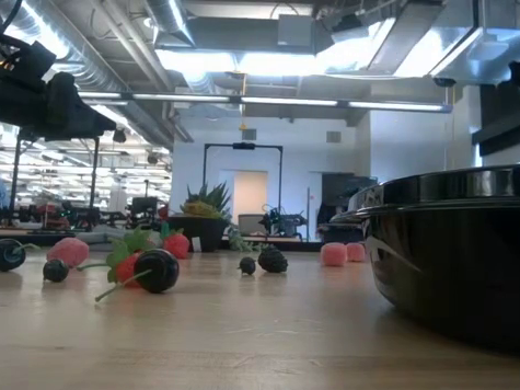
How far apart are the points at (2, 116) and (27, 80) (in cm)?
5.4
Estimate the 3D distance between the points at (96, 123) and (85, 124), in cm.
1.6
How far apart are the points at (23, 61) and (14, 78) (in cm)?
2.5
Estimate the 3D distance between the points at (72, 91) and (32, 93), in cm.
7.3
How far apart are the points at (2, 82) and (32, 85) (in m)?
0.03
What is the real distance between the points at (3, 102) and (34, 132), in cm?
7.9
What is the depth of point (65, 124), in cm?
42.3
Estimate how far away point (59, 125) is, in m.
0.43
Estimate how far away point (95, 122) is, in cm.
49.7
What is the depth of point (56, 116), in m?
0.41
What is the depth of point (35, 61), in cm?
45.7
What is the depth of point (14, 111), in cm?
44.2
